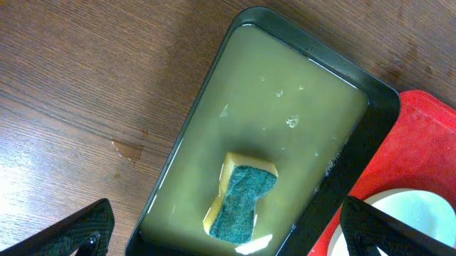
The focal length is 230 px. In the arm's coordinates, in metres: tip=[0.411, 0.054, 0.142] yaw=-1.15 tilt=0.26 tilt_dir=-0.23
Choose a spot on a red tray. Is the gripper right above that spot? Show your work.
Red tray: pixel (412, 163)
Going straight down, the gripper lands at: (205, 125)
Gap right in the image ~ 0.266 m
Gap up in the image ~ -0.061 m
Image right, in the arm's axes = (cos(yaw), sin(yaw)) = (cos(-1.15), sin(-1.15)) = (0.408, -0.913)
Image up, in the arm's axes = (-sin(yaw), cos(yaw)) = (0.913, 0.408)
Move = gap right * image right + gap up * image up = 0.266 * (0.408, -0.913) + (-0.061) * (0.913, 0.408) = (0.053, -0.268) m
New position = tip + move = (0.411, 0.054) + (0.053, -0.268) = (0.464, -0.214) m
Length of the move = sqrt(0.053**2 + (-0.268)**2) = 0.273 m
Lined up (within 0.02 m)? 0.273 >= 0.02, so no
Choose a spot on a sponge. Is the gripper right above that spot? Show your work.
Sponge: pixel (249, 174)
Going straight down, the gripper lands at: (205, 125)
Gap right in the image ~ 0.041 m
Gap up in the image ~ -0.046 m
Image right, in the arm's axes = (cos(yaw), sin(yaw)) = (cos(-1.15), sin(-1.15)) = (0.408, -0.913)
Image up, in the arm's axes = (-sin(yaw), cos(yaw)) = (0.913, 0.408)
Move = gap right * image right + gap up * image up = 0.041 * (0.408, -0.913) + (-0.046) * (0.913, 0.408) = (-0.025, -0.056) m
New position = tip + move = (0.411, 0.054) + (-0.025, -0.056) = (0.386, -0.002) m
Length of the move = sqrt((-0.025)**2 + (-0.056)**2) = 0.061 m
Lined up (within 0.02 m)? 0.061 >= 0.02, so no
